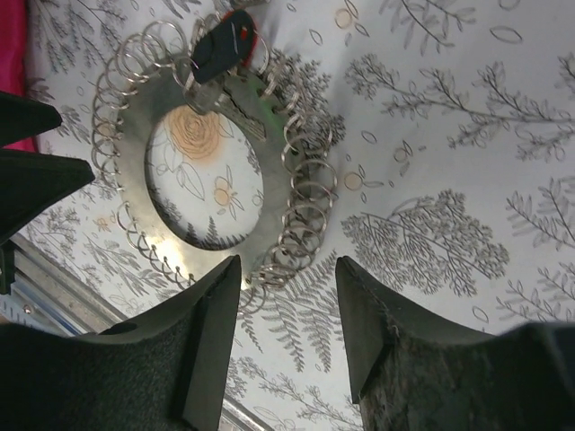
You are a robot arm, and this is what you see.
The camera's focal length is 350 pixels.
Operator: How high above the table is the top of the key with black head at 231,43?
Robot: 0.023 m
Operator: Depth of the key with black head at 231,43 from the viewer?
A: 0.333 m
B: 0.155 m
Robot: B
